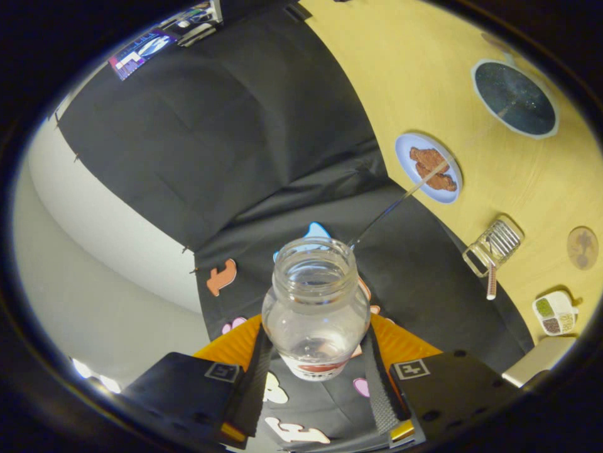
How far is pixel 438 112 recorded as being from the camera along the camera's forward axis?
0.227 meters

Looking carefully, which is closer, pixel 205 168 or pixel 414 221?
pixel 414 221

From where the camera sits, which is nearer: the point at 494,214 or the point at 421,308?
the point at 494,214

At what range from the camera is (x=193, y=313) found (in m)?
2.438

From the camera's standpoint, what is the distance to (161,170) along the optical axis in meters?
0.787

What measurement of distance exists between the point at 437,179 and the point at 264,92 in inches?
27.24

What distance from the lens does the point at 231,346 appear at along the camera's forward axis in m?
0.092

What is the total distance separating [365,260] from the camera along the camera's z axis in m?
0.716

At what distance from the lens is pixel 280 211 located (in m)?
1.090

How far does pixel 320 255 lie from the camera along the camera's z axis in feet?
0.333

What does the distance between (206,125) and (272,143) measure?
314 millimetres

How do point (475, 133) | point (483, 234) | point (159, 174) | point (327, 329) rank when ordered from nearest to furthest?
point (327, 329)
point (475, 133)
point (483, 234)
point (159, 174)

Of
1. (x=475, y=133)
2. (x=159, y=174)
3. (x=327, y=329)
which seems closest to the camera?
(x=327, y=329)

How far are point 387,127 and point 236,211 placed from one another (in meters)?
0.950

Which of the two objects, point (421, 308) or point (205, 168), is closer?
point (421, 308)

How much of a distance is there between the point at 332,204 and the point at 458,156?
664mm

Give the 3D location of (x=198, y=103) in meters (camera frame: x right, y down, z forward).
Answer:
(-0.405, -0.537, 0.573)

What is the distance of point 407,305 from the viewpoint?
0.550 metres

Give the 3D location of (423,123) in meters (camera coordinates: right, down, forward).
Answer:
(0.221, -0.226, 0.289)

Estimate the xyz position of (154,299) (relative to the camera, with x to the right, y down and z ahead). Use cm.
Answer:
(-205.6, 109.3, 212.6)

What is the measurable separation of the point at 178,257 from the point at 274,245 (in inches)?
42.86

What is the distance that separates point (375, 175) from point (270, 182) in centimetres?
51.8

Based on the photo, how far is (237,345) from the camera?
0.094 metres
